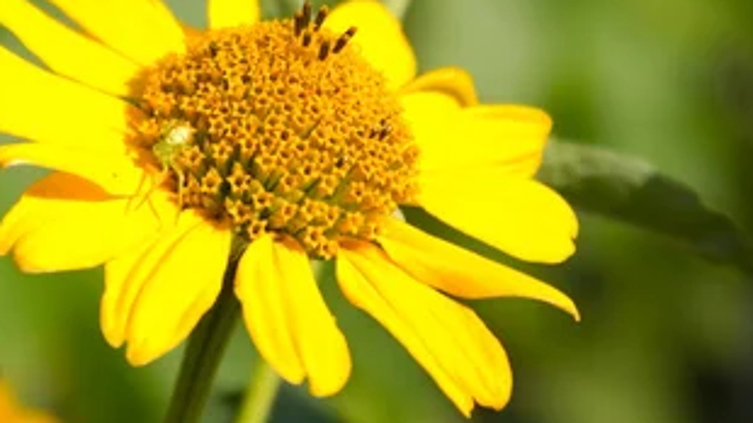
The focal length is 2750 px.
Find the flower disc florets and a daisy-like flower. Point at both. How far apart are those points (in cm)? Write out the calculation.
Flower disc florets: at (278, 132), depth ≈ 25.0 cm
Daisy-like flower: at (256, 171), depth ≈ 24.7 cm
Gap in the image plane ≈ 0.4 cm
Depth gap = 25.0 - 24.7 = 0.3 cm
Total distance = √(gap in the image plane² + depth gap²) = √(0.4² + 0.3²) = 0.5 cm
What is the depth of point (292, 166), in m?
0.247
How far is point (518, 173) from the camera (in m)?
0.251
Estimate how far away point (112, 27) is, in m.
0.255
